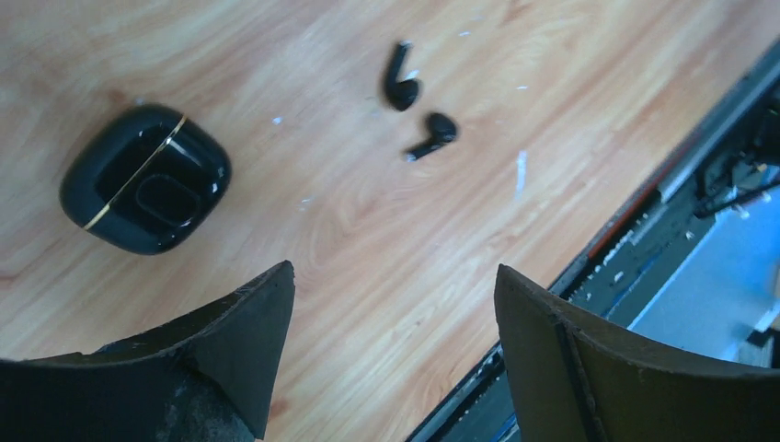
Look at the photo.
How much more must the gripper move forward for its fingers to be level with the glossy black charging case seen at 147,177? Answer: Around 1.9 centimetres.
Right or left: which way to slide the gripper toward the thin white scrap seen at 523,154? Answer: Right.
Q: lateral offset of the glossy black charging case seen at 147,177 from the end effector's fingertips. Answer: 8.6 centimetres to the left.
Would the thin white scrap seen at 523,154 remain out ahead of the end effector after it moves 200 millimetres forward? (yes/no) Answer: No.
